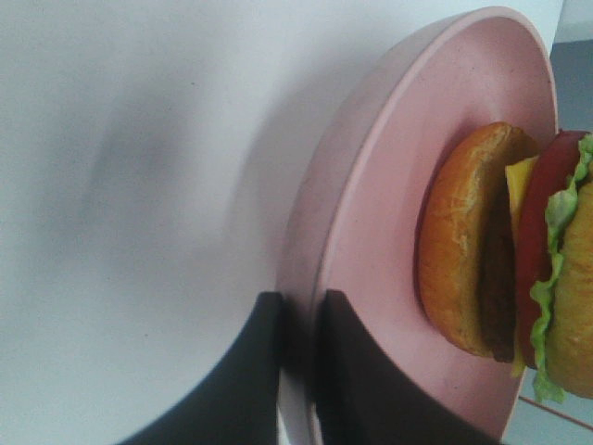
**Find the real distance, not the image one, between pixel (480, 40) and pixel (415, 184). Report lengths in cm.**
Just about 5.8 centimeters.

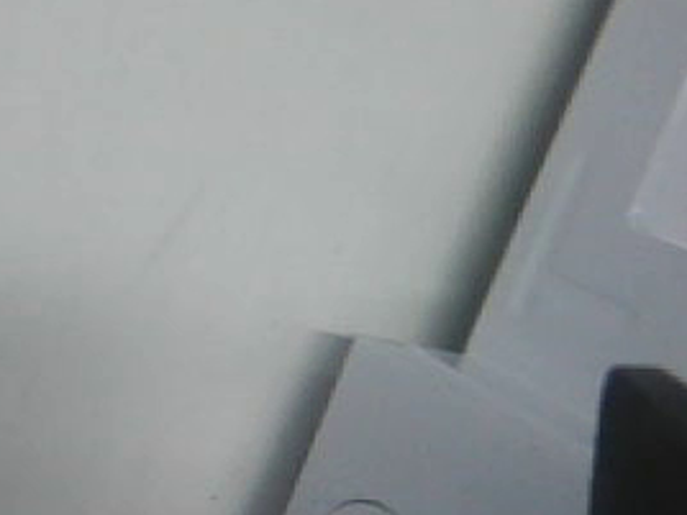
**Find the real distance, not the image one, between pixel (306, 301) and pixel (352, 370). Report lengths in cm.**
Just about 2.1 centimeters.

